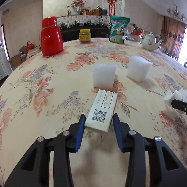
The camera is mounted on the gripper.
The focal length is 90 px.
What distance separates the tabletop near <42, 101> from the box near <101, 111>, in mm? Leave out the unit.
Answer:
157
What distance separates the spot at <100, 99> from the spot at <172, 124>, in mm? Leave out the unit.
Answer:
184
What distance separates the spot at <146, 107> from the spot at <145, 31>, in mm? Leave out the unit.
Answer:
4755
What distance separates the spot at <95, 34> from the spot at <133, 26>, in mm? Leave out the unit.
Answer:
1813
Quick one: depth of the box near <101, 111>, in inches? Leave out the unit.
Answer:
4.6
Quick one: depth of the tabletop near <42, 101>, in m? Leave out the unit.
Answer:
0.194
